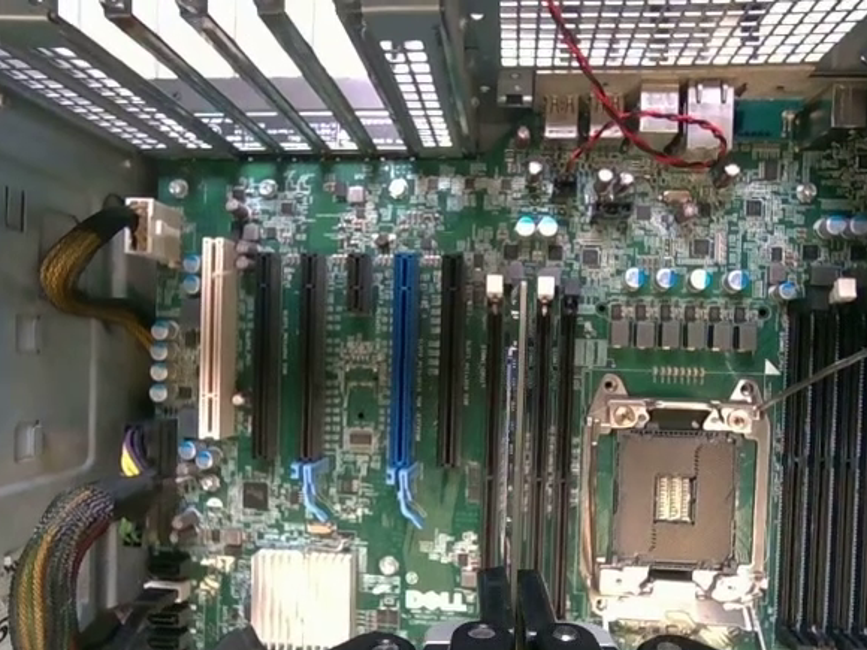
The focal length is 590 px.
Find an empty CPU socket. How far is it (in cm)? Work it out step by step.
Location: (677, 501)
Endpoints: (595, 502), (766, 507)
Size in pixels = sqrt((766 - 595)**2 + (507 - 502)**2) = 171 px
True size ~ 7.1 cm
Depth = focal length * true size / size in pixels = 590 * 7.1 / 171 = 24.5 cm
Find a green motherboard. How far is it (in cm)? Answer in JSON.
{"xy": [361, 223], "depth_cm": 25.9}
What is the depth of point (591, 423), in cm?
25.1
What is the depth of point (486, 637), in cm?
10.1
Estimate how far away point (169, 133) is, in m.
0.235
